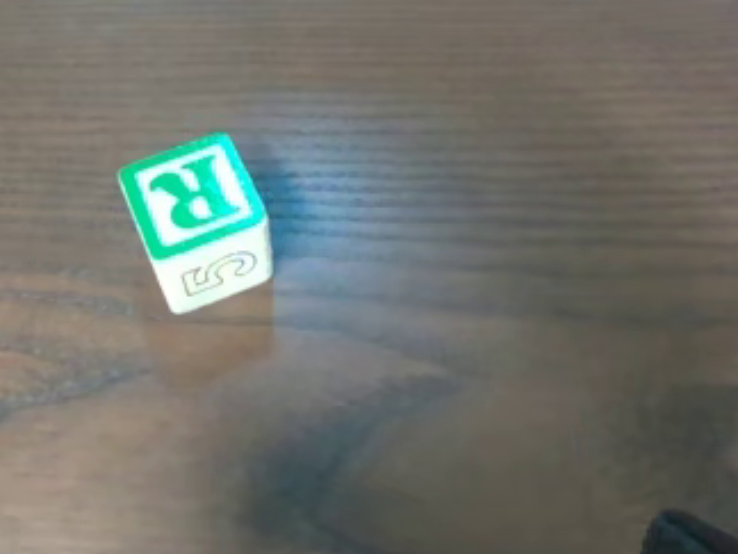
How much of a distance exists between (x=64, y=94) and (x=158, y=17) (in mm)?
42

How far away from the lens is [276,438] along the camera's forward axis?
0.594 ft

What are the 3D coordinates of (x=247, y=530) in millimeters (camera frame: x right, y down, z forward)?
(-29, 60, 170)

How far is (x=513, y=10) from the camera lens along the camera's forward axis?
9.96 inches

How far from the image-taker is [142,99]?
226mm

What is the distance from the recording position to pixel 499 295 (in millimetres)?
204

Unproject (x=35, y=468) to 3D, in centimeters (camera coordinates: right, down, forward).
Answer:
(-8.2, 4.7, 17.2)

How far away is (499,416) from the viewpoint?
188 mm

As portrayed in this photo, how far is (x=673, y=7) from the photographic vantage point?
25.8cm

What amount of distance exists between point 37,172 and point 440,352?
129 millimetres

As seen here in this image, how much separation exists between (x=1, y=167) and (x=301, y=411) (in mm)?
118

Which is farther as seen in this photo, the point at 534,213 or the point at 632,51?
the point at 632,51

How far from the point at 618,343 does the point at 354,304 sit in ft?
0.23

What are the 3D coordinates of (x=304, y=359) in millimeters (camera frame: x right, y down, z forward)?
(-17, 21, 191)

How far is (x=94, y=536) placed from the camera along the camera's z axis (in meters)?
0.17

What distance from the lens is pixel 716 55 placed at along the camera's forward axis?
249 millimetres

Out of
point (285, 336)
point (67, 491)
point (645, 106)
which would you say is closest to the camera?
point (67, 491)

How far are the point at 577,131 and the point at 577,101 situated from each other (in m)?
0.01

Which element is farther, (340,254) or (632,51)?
(632,51)

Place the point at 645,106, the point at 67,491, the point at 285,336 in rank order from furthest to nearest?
the point at 645,106 > the point at 285,336 > the point at 67,491

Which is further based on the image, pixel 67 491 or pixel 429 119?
pixel 429 119

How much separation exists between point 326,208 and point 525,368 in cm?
6.9

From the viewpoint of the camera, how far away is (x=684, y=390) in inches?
7.70
